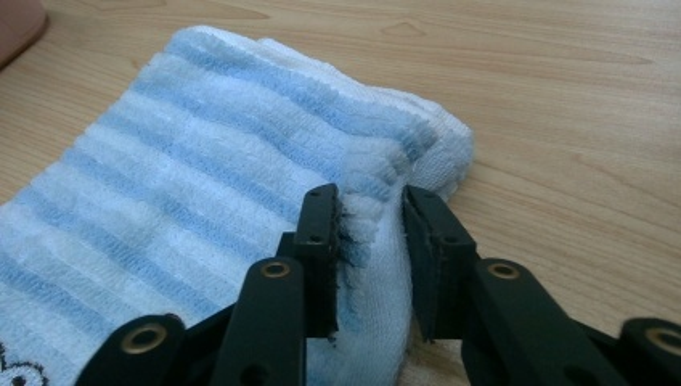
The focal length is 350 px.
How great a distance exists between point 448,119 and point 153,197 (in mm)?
87

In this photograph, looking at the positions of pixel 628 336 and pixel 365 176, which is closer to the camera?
pixel 628 336

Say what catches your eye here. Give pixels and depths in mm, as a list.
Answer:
- towel (373,217): 84 mm

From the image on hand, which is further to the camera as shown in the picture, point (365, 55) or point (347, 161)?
point (365, 55)

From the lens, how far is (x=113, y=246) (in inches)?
3.49

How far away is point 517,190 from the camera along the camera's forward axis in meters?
0.12

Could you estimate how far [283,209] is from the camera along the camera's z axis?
0.09 metres

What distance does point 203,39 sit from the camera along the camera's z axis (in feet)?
0.42

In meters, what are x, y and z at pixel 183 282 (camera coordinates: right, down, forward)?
(-0.038, 0.022, 0.085)

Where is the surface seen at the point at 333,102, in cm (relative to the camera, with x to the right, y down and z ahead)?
(-0.2, -2.7, 10.2)

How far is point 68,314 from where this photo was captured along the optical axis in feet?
0.27

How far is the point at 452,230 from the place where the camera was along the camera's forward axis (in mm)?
72

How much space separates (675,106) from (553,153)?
50mm

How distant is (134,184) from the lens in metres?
0.10

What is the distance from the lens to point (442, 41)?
159mm

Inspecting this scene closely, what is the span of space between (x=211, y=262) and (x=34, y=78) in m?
0.18

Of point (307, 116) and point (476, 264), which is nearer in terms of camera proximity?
point (476, 264)
